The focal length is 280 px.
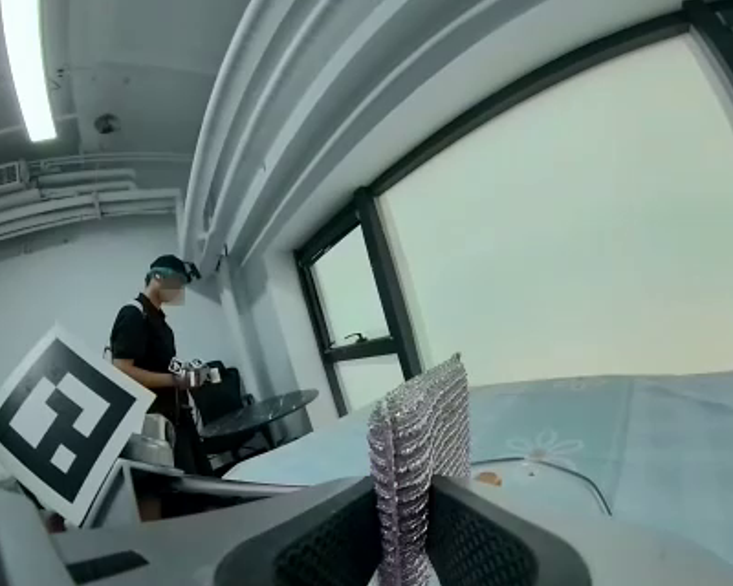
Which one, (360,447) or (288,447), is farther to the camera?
(288,447)

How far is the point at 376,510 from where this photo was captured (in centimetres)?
7.8

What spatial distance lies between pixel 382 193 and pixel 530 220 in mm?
862

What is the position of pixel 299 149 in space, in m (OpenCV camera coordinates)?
(-0.368, -0.781, 1.456)

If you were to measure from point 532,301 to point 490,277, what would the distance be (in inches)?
8.35

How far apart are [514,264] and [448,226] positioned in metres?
0.37

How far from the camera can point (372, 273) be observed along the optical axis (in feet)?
5.25

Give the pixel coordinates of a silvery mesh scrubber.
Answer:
[416, 423]

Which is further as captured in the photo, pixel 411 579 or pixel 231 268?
pixel 231 268

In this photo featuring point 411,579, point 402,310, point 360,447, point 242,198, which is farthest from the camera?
point 242,198

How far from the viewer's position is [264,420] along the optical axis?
1395 millimetres

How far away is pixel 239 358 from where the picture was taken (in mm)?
2670

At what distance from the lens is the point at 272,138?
1288 millimetres

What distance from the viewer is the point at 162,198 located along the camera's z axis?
96.54 inches

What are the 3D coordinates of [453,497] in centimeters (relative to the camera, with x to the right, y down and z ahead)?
(2.6, 6.3, 6.8)

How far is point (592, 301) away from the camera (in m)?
0.80

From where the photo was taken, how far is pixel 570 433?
0.38 metres

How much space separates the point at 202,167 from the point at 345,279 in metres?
1.09
